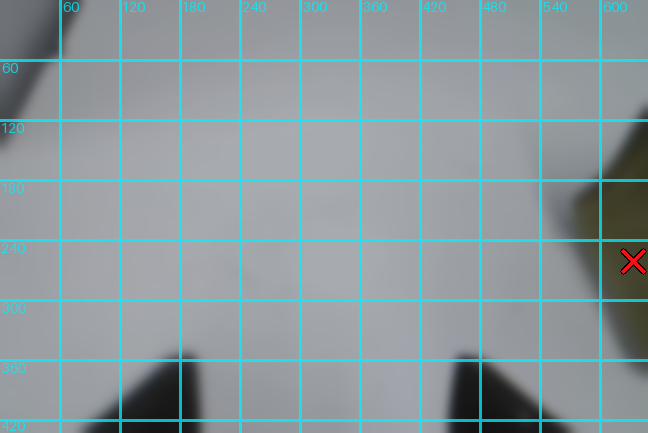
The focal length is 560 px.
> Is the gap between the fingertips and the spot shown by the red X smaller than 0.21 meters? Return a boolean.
False
